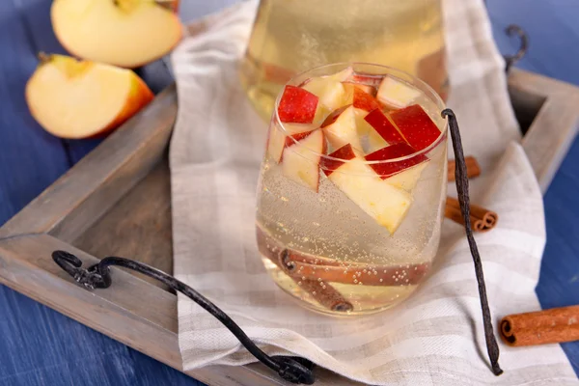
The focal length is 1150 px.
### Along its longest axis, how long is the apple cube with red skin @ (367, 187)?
1.6 inches

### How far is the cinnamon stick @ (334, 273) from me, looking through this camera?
19.8 inches

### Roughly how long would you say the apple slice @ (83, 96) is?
2.7 inches

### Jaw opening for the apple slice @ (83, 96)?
1.7 inches

